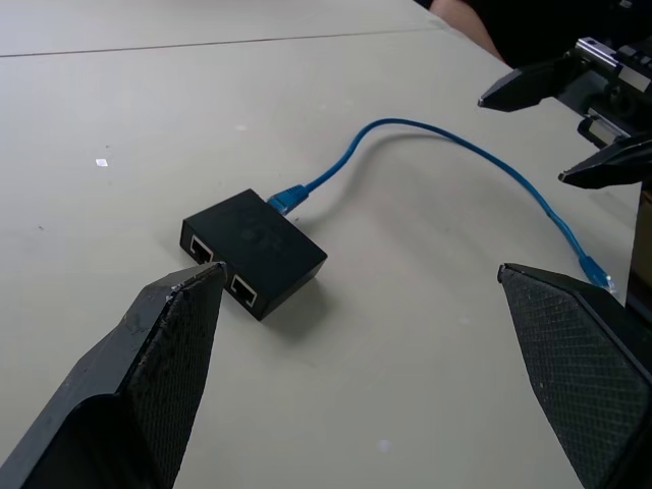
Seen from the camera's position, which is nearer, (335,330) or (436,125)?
(335,330)

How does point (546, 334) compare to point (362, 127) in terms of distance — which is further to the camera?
point (362, 127)

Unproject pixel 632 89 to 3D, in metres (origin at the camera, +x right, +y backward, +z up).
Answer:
(0.176, -0.228, 0.091)

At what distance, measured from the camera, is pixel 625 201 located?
417 millimetres

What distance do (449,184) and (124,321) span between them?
276mm

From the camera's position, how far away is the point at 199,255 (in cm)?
17.8

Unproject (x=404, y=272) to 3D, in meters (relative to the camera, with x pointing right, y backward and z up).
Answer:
(0.044, -0.225, -0.015)

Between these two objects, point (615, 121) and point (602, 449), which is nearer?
point (602, 449)

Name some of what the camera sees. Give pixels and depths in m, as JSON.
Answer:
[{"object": "box", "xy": [256, 252], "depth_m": 0.178}]

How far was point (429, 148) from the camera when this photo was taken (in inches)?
12.98

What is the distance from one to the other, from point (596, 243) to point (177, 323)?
1.187ft

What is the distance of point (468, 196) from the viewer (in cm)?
30.3

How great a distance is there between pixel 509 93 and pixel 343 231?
0.465 ft

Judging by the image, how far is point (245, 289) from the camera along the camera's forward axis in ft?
0.559

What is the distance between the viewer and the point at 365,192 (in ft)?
0.850

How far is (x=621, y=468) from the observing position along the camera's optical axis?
6.1 cm

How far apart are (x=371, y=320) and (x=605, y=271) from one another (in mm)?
223

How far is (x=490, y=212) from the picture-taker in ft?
0.986
